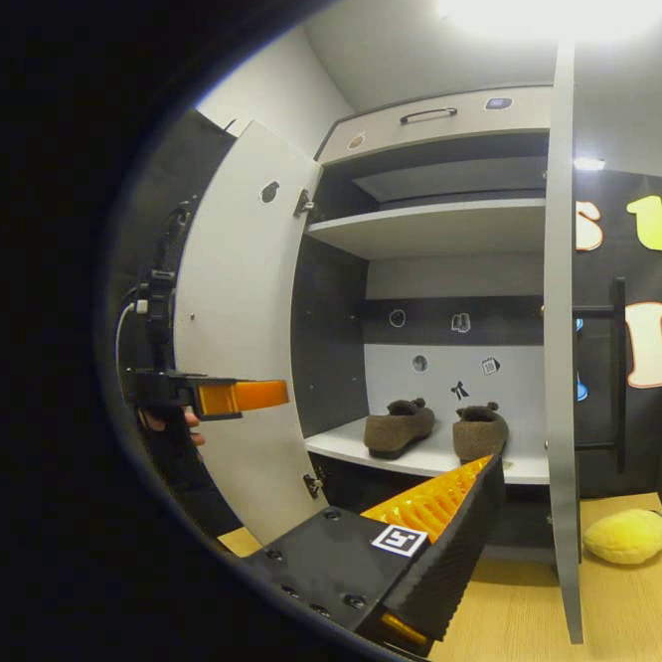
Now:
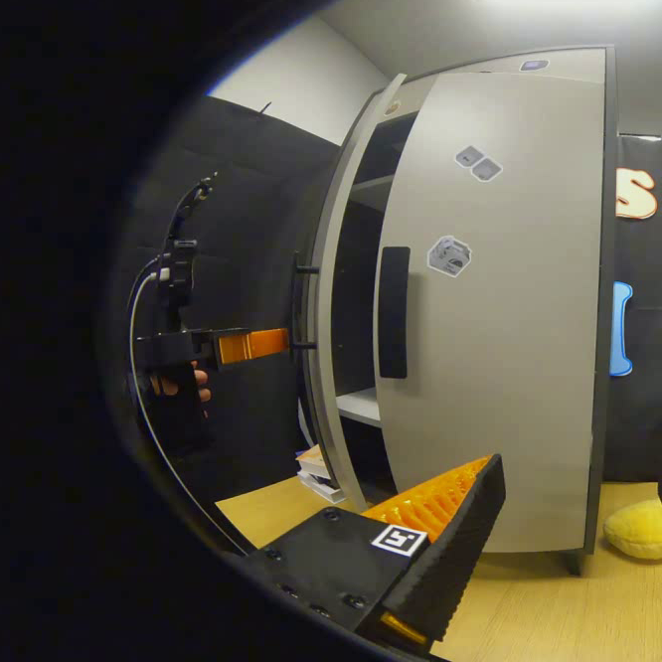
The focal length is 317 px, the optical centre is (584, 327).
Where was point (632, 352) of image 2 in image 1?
[586, 378]
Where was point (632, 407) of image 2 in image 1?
[590, 428]
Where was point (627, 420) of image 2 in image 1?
[587, 441]
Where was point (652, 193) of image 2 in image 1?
[598, 224]
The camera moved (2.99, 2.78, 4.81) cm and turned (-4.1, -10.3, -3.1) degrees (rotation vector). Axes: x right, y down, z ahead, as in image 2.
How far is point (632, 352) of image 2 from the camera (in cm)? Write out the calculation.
Same point in image 1: (586, 378)
Lens distortion: too large to triangulate
Depth: about 90.6 cm
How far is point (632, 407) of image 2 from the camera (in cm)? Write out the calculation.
Same point in image 1: (590, 428)
Lens distortion: too large to triangulate
Depth: about 88.9 cm
